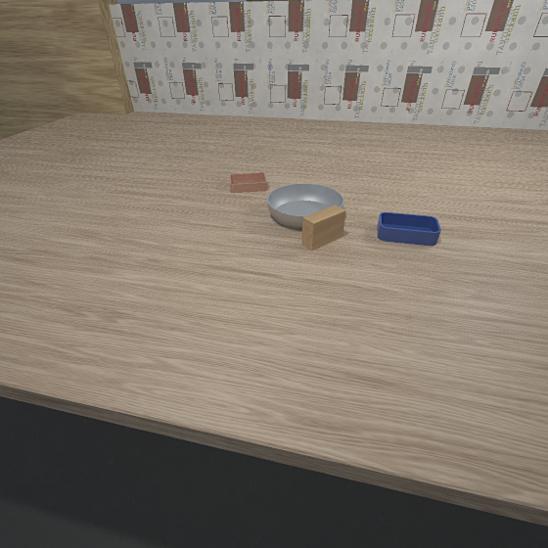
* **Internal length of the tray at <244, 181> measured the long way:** 7.4 centimetres
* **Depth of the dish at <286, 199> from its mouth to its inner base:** 3.1 centimetres
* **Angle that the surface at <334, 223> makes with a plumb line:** 0 deg
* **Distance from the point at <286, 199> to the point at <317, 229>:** 17.8 centimetres
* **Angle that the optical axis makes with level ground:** 37 deg
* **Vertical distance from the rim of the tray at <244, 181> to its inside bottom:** 1.5 centimetres
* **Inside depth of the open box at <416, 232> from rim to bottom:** 2.1 centimetres
